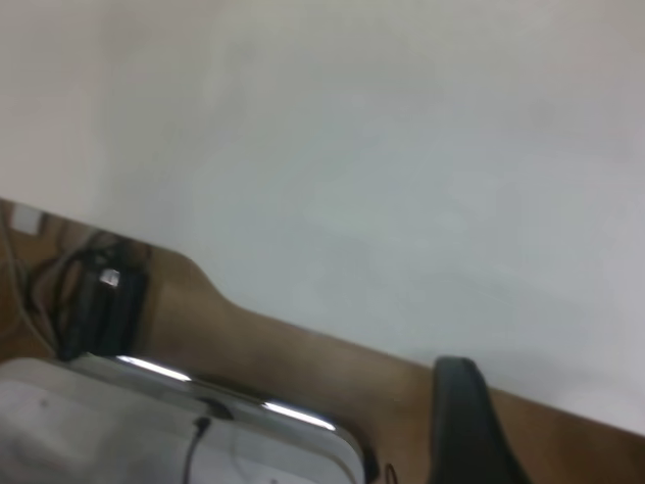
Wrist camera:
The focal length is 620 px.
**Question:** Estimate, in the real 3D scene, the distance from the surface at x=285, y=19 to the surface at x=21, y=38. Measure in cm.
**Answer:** ~20.8 cm

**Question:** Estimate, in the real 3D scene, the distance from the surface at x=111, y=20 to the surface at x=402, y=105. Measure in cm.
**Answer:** ~23.5 cm

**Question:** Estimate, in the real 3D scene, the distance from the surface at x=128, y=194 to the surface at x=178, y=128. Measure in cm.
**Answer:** ~6.2 cm

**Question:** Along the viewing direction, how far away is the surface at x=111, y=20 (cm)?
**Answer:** ~48.5 cm

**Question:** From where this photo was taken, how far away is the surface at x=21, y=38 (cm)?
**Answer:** ~49.0 cm

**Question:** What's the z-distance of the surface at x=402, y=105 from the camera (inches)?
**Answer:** ~17.8 in

